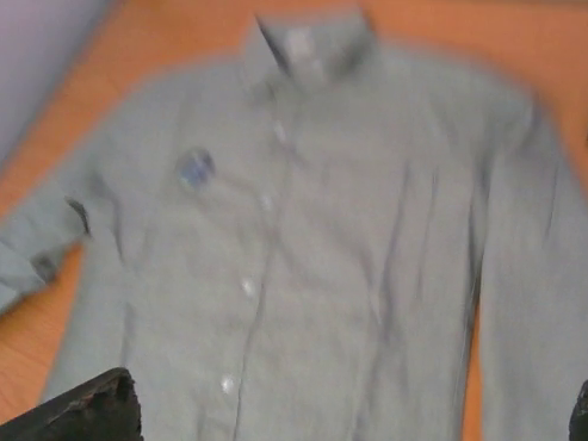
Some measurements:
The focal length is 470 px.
Q1. Suppose you drive the end effector forward by 70 centimeters. Would you still come up short of the shirt near column 296, row 211?
A1. no

Q2. What left-right shift would put the TCP in line with the shirt near column 296, row 211, in cm?
A2. 6.1 centimeters left

